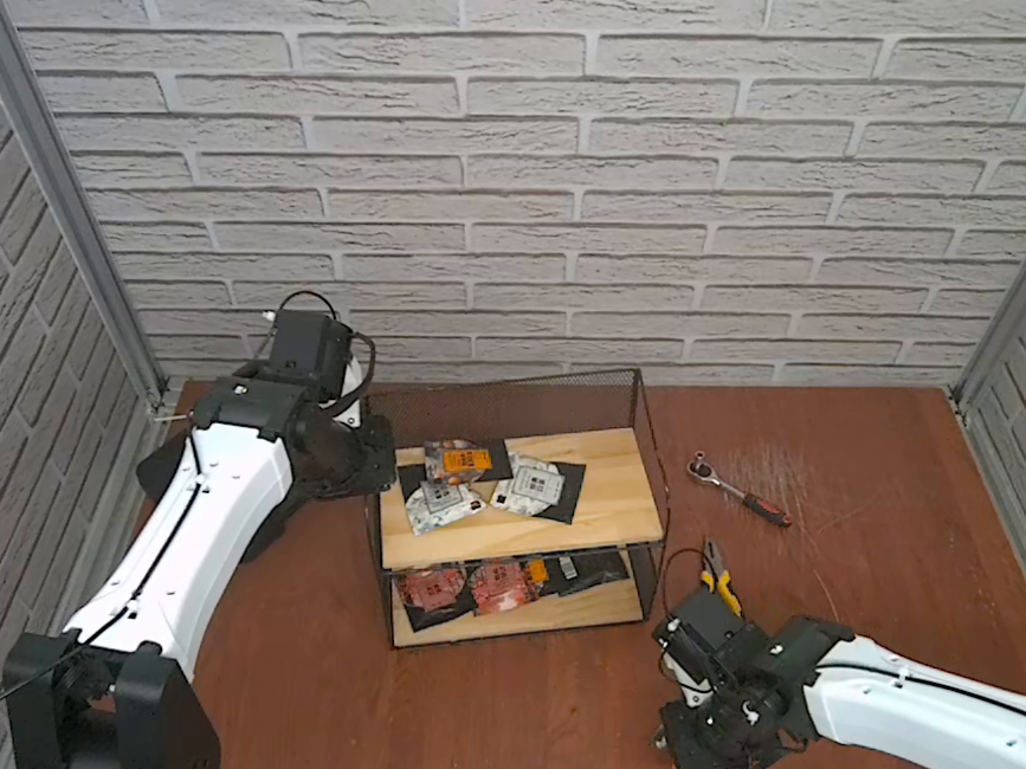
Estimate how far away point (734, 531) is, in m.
1.079
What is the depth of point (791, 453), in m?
1.156
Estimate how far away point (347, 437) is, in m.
0.736
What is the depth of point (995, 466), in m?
1.210
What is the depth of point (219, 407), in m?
0.599
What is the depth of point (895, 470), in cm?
113.8
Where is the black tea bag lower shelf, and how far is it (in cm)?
(567, 572), 100.9 cm
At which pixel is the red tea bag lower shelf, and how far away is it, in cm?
(424, 588), 99.4 cm
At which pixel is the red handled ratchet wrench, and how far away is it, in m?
(701, 465), 1.120 m
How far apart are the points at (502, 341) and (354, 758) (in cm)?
59.4
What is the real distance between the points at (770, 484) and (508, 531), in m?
0.424
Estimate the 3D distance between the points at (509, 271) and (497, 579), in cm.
40.9
